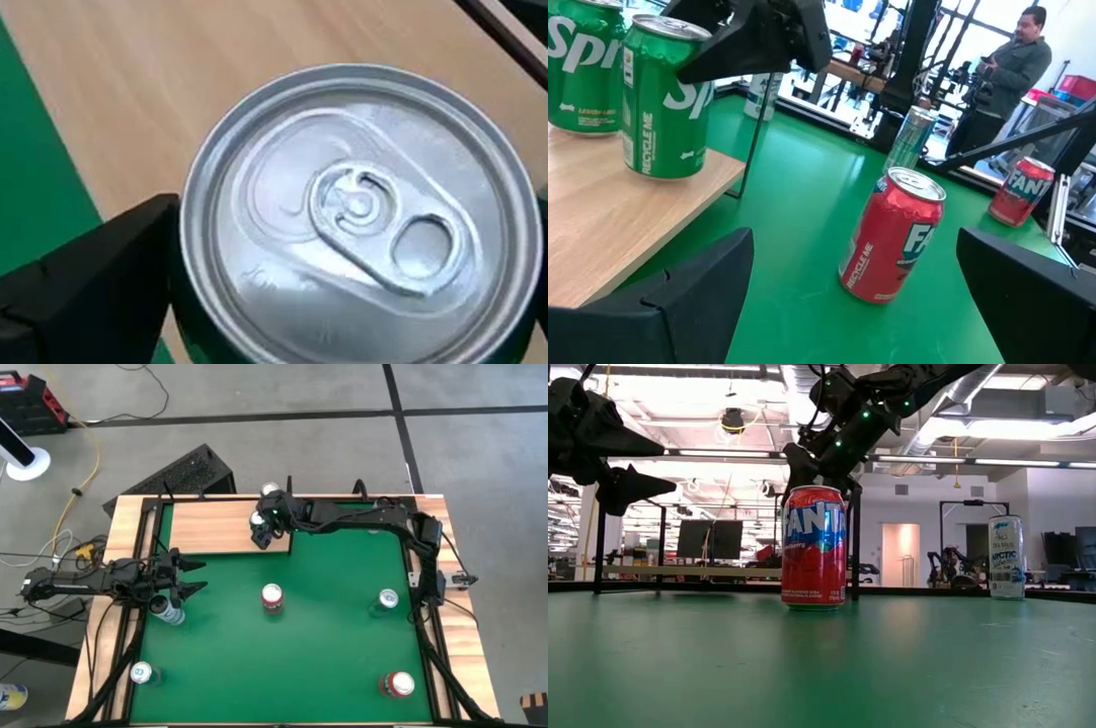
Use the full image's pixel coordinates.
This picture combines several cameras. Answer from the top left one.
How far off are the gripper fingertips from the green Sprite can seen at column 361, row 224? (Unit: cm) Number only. 2.4
